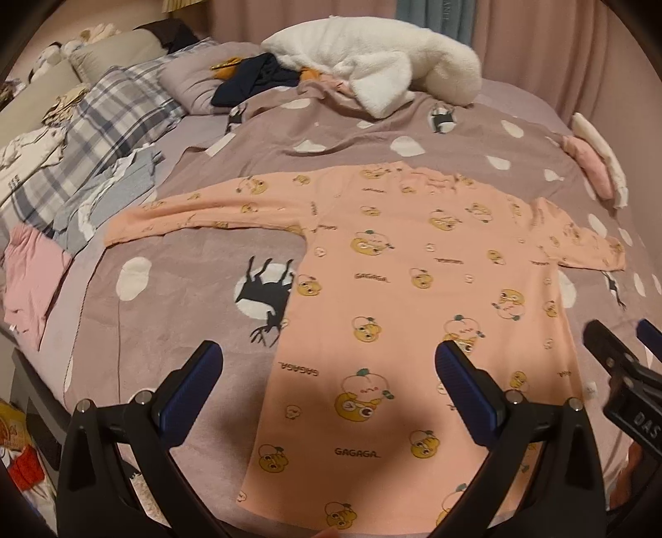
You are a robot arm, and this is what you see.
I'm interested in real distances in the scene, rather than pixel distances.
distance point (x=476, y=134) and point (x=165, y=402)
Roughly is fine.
Around 65 centimetres.
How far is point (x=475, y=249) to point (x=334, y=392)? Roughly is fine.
Roughly 23 centimetres.
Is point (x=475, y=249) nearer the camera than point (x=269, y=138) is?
yes
